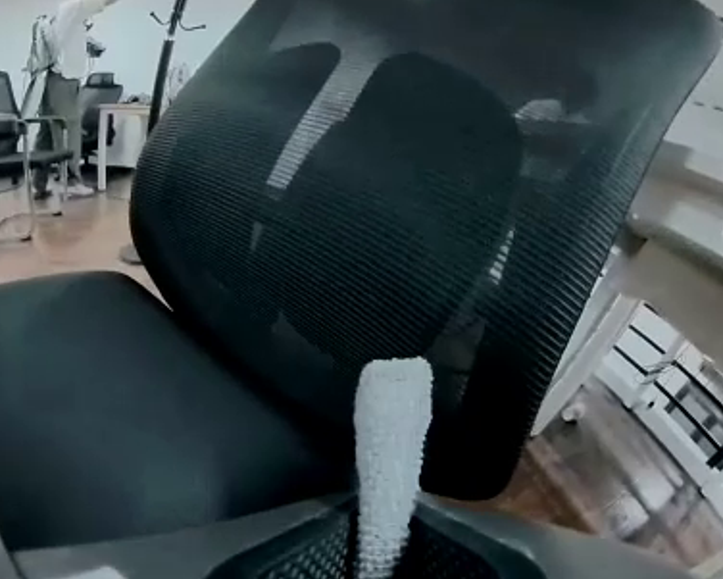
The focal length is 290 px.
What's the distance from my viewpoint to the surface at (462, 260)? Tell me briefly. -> Depth: 167 mm.
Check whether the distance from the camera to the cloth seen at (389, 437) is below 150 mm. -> Yes
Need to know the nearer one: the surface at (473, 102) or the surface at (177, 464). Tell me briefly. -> The surface at (177, 464) is nearer.
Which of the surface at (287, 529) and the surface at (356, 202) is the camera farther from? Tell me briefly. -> The surface at (356, 202), it's more distant.
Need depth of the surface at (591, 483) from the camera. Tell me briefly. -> The camera is 709 mm from the surface at (591, 483).
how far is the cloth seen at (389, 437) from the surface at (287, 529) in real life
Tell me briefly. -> Around 40 mm, point to point.
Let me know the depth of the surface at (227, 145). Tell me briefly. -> About 252 mm from the camera.
